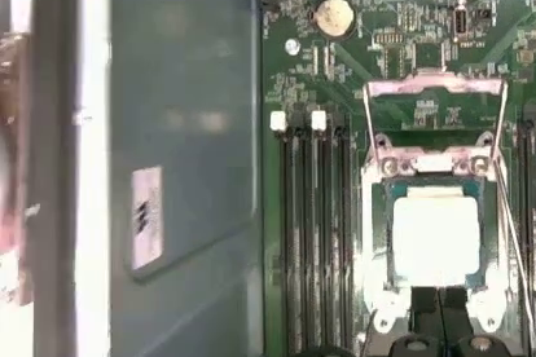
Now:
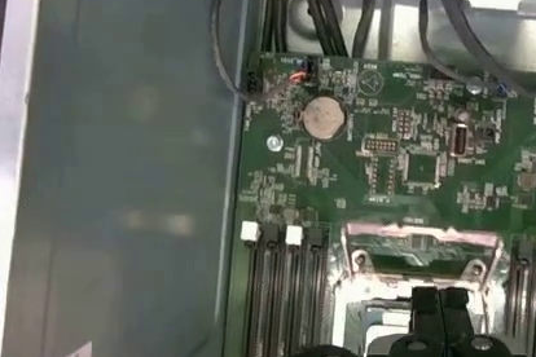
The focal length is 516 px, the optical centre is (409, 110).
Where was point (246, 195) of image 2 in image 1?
[271, 97]
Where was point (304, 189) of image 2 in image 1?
[323, 85]
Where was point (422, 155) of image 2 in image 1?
[428, 44]
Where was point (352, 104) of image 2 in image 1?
[360, 4]
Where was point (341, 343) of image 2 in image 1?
[370, 220]
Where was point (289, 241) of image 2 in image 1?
[314, 126]
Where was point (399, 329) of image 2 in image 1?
[422, 199]
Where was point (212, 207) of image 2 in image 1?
[243, 101]
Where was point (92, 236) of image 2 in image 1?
[154, 68]
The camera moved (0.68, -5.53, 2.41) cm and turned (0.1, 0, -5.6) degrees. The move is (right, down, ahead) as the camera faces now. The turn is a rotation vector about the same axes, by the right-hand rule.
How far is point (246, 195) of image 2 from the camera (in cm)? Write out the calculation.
In image 1: (271, 97)
Lens distortion: small
With the camera's turn undone = (271, 97) rotated by (-0.1, 0, 5.6) degrees = (273, 84)
Disparity in y = 84 - 195 = -111 px
Pixels from centre = 84 - 110 = -26 px
Depth = (focal length · move down - pixels from centre · move ahead) / disparity = (516 · (-5.53) - (-26) · 2.41) / (-111) = (-2853.48 - (-62.66)) / (-111) = -2790.82 / (-111) = 25.1 cm
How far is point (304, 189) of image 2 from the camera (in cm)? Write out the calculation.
In image 1: (323, 85)
Lens distortion: small
With the camera's turn undone = (323, 85) rotated by (-0.1, 0, 5.6) degrees = (326, 78)
Disparity in y = 78 - 189 = -111 px
Pixels from centre = 78 - 110 = -32 px
Depth = (focal length · move down - pixels from centre · move ahead) / disparity = (516 · (-5.53) - (-32) · 2.41) / (-111) = (-2853.48 - (-77.12)) / (-111) = -2776.36 / (-111) = 25.0 cm
